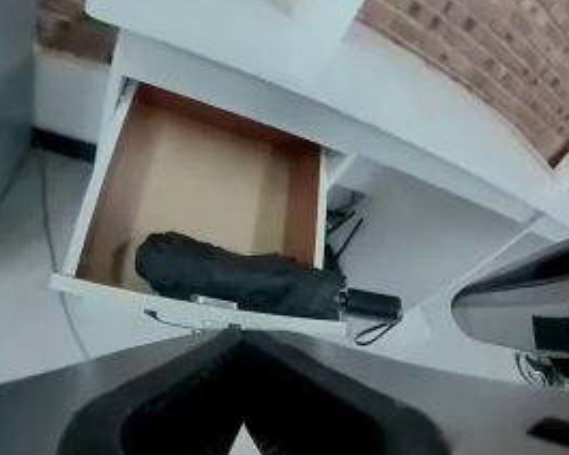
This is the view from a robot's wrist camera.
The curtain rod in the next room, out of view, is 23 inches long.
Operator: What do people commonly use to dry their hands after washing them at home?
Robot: A towel
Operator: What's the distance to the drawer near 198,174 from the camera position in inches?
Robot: I'd estimate 18.5 inches.
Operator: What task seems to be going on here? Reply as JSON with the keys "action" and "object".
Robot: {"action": "putting into or taking out of a drawer", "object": "umbrella"}
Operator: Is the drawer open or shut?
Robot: The drawer is open.
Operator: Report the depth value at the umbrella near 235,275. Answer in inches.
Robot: Looks like 14.3 inches.
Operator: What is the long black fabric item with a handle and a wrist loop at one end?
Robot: It is a folded compact umbrella.
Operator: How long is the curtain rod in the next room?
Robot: 23 inches
